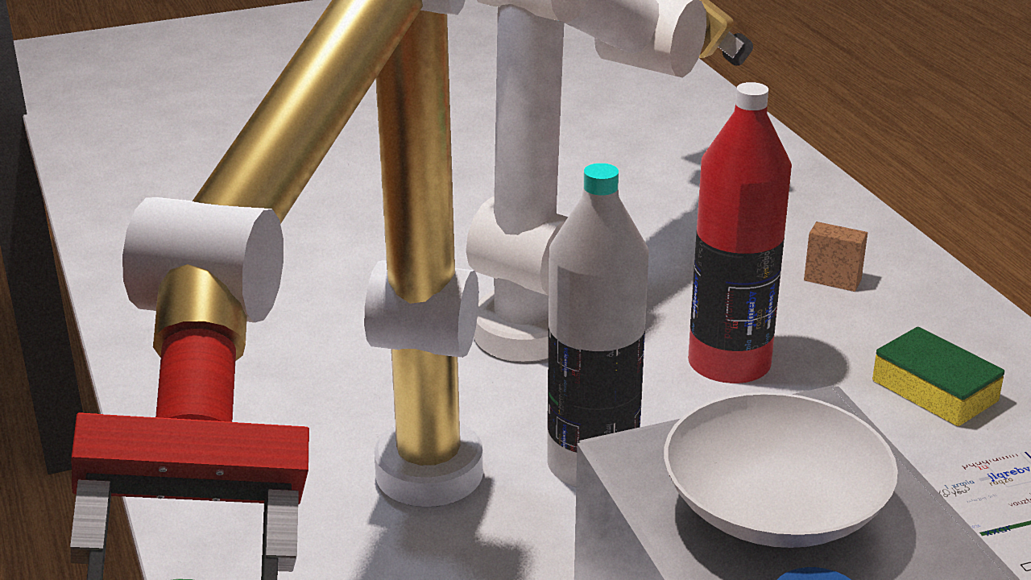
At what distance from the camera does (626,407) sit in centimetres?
137.4

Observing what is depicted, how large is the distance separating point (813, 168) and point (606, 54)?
19.06 inches

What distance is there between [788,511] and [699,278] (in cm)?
43.2

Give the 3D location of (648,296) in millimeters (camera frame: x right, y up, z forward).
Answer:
(151, -8, 1706)

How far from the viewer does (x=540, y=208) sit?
60.09 inches

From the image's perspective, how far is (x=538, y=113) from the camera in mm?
1474

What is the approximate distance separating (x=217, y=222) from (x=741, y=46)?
927 millimetres

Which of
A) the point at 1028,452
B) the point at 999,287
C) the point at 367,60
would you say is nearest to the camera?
the point at 367,60

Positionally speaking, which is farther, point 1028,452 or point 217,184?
point 1028,452

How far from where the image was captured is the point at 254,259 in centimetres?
99.6

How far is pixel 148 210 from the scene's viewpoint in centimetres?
100.3

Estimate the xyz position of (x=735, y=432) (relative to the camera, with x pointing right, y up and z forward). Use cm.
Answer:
(17.4, -11.3, 118.9)

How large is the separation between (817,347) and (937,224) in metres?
1.647

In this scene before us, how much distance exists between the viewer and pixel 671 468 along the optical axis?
43.99 inches

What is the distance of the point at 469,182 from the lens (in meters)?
1.949

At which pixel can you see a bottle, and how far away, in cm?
(594,321), 131.5 cm

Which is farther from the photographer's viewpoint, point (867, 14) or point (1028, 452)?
point (867, 14)

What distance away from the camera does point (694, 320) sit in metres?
1.554
